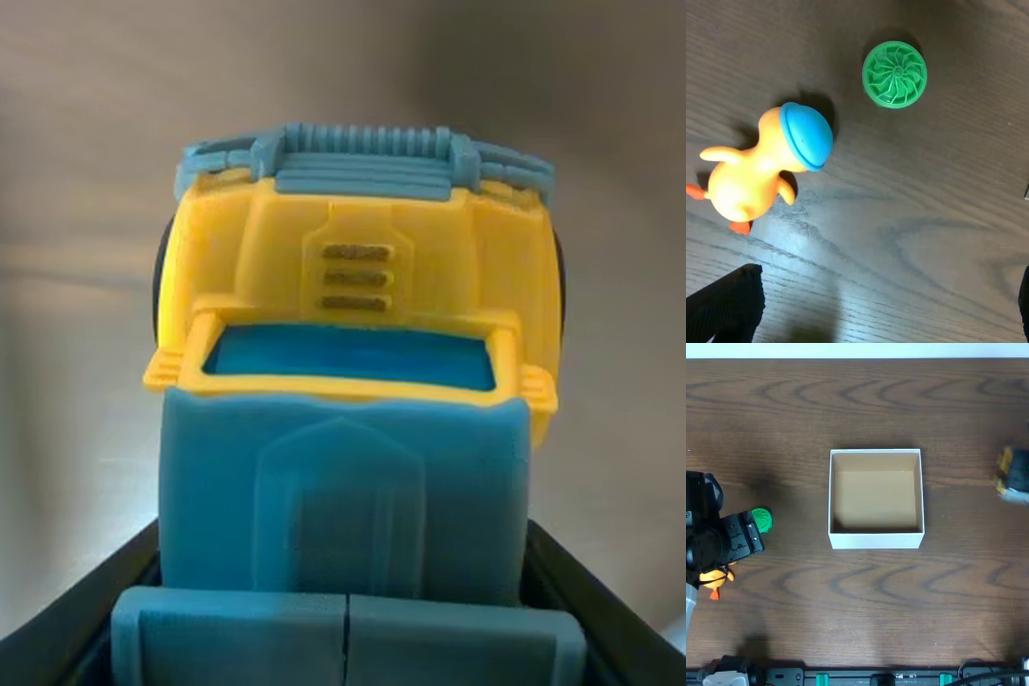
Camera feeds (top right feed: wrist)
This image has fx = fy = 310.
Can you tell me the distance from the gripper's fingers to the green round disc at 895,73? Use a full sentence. The straight-line distance between the gripper tips and the green round disc at 895,73 is 7.1 in.
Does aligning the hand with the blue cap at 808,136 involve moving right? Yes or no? no
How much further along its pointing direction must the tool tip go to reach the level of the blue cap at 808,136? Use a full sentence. For the fingertips to be even with the blue cap at 808,136, the arm must advance 5.3 in.
